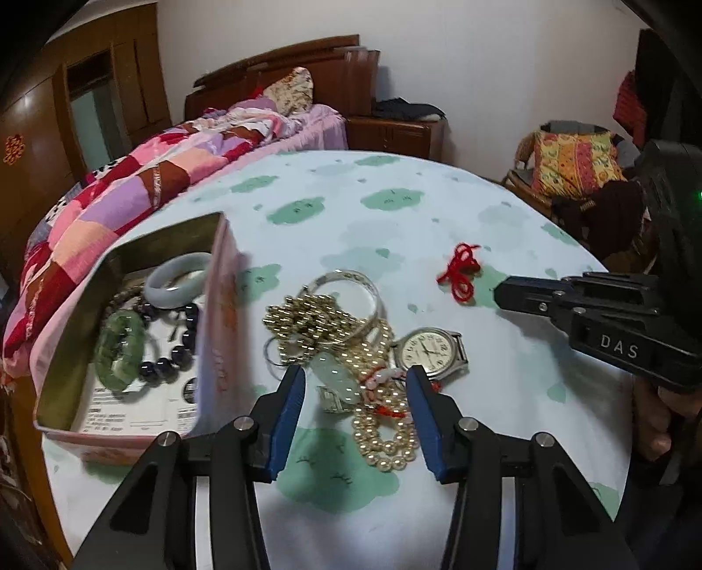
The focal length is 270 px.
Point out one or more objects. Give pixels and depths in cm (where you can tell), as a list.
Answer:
- open pink tin [220,333]: 14.1 cm
- watch [432,353]: 14.3 cm
- green bangle [119,349]
- pale bangle [176,280]

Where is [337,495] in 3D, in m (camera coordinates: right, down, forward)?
(-0.008, 0.090, 0.102)

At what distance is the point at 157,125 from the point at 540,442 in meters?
3.80

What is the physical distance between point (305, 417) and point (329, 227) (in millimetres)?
179

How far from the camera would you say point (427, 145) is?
1.26 metres

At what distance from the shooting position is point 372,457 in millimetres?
113

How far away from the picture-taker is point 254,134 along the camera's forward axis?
102.2cm

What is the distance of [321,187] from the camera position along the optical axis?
0.31 m

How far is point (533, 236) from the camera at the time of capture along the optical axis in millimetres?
220

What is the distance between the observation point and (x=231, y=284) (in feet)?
0.61

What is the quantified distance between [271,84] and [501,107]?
1.54 metres

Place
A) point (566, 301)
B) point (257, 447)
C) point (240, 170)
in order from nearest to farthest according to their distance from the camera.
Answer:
1. point (257, 447)
2. point (566, 301)
3. point (240, 170)

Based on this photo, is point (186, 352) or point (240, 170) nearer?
point (186, 352)

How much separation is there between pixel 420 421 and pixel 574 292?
0.379 ft

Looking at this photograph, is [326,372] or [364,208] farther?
[364,208]

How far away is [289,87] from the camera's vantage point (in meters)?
1.28

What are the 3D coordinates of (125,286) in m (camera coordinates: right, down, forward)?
(-0.239, -0.016, 0.207)

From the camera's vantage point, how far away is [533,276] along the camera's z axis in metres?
0.19
